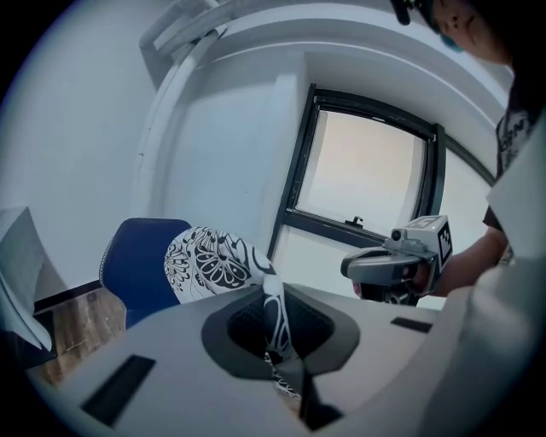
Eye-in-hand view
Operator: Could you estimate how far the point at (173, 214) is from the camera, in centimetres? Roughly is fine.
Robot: approx. 76 centimetres
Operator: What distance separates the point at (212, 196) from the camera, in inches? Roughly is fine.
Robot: approx. 24 inches
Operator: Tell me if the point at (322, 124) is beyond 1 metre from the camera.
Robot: nope
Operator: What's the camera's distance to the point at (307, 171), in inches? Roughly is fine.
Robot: approx. 31 inches
